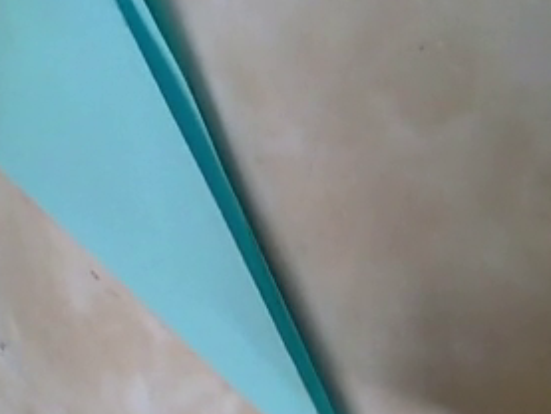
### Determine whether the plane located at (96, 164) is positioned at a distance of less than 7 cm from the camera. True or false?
False.

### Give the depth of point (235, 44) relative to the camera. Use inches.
4.0 in.

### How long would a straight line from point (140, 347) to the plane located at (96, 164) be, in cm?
3.7 cm.

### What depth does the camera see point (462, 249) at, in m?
0.085 m.

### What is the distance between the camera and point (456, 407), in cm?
9.3 cm.

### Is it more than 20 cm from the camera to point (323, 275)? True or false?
False.

